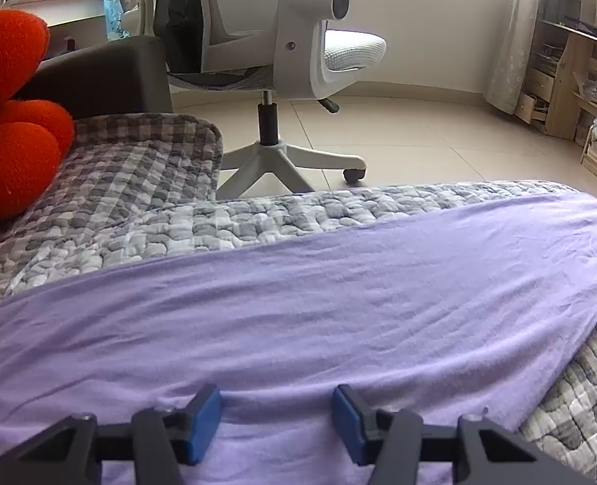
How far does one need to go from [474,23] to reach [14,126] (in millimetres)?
2322

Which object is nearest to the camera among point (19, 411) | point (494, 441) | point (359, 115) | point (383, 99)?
point (494, 441)

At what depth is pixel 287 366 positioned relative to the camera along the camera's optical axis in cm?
17.2

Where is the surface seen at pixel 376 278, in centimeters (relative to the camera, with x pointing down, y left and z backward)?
(2.1, -4.6, -22.2)

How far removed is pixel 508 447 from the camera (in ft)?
0.226

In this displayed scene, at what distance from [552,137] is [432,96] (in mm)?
788

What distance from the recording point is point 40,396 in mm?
145

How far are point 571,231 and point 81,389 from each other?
390 millimetres

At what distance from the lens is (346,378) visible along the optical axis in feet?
0.548

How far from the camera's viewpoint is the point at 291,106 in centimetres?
186.0

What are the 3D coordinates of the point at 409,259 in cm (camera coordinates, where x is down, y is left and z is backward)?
(0.9, -7.2, -23.7)

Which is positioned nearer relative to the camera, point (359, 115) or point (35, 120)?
point (35, 120)

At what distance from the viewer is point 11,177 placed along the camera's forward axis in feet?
0.977

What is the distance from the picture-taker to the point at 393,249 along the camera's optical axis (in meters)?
0.244

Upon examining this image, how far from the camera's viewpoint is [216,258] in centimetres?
22.9

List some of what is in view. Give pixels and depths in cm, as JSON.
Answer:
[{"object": "lilac trousers", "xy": [279, 311], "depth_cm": 19.9}]

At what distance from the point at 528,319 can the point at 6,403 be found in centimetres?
30.0

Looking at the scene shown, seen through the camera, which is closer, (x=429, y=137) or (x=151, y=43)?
(x=151, y=43)
